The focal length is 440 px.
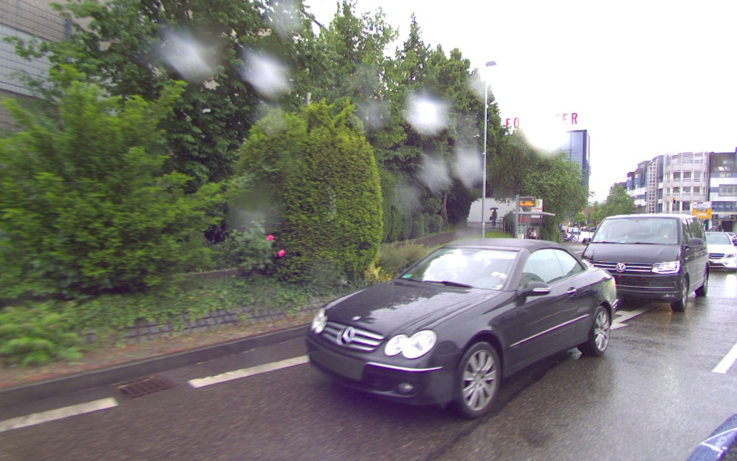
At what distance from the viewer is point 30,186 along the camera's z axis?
5512 mm

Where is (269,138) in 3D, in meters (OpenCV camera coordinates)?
(-1.68, -1.50, 7.37)

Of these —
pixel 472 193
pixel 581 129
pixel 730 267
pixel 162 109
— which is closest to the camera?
pixel 162 109

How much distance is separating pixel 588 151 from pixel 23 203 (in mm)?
50346

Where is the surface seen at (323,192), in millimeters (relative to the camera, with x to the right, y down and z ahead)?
(-780, -644, 7600)

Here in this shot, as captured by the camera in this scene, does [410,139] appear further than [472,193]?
No

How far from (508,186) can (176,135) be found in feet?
110

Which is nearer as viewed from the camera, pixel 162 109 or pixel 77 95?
pixel 77 95

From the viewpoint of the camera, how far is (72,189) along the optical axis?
553 centimetres

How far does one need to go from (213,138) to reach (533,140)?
29.4 m

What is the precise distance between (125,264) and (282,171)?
2712 mm

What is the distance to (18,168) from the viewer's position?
5.66 meters

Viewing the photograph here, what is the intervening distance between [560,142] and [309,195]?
3641 cm

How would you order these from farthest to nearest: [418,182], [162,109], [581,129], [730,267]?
[581,129] > [418,182] > [730,267] > [162,109]

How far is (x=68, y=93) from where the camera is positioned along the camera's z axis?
5.09 meters

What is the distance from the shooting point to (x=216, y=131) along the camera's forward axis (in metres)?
12.2

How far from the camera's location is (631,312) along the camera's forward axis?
8.09 meters

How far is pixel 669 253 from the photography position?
8.18m

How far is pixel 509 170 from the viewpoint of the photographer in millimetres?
38335

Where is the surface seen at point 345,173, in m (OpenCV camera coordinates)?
(-0.43, -1.00, 7.97)

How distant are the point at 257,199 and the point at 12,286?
11.5 ft

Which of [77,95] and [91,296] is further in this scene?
[91,296]

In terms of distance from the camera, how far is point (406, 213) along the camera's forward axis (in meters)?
25.9
